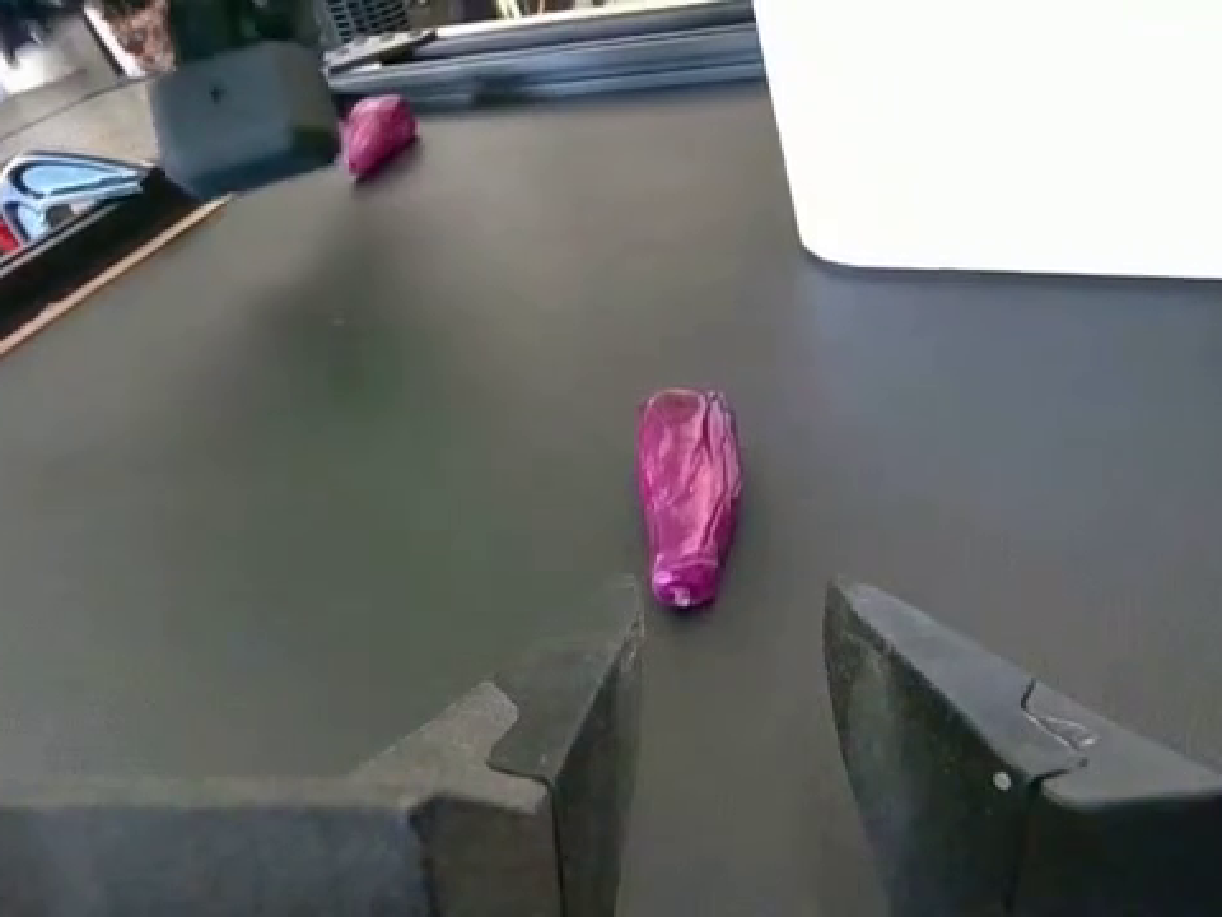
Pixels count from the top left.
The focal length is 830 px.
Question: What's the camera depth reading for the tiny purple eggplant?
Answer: Around 16.3 centimeters.

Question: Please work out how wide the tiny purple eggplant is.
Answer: Around 2.0 centimeters.

